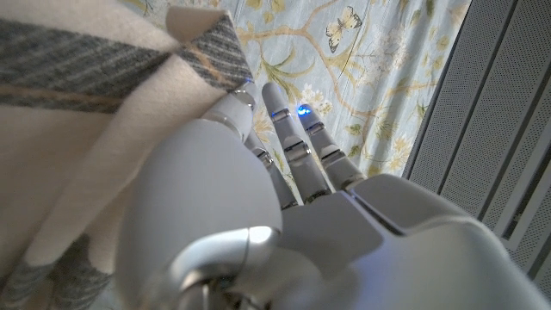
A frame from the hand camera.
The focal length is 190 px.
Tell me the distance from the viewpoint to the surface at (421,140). 121.6 cm
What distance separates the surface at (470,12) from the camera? 100.9 cm
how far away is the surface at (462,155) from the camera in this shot 101.1 cm
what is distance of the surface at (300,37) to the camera 38.4 cm
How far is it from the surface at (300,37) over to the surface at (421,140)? 122.5 cm
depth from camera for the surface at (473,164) 96.9 cm
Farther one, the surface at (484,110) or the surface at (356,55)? The surface at (484,110)
